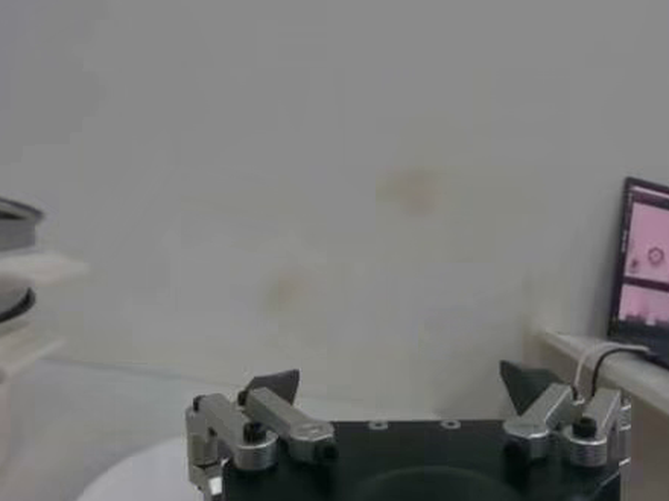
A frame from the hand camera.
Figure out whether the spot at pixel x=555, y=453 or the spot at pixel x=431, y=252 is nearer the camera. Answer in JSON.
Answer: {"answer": "spot at pixel x=555, y=453"}
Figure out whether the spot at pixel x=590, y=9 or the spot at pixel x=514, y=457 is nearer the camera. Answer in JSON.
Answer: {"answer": "spot at pixel x=514, y=457"}
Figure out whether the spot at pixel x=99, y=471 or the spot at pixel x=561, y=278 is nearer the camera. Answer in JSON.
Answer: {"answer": "spot at pixel x=99, y=471"}
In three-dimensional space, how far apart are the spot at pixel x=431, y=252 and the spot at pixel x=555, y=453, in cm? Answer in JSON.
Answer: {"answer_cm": 59.7}
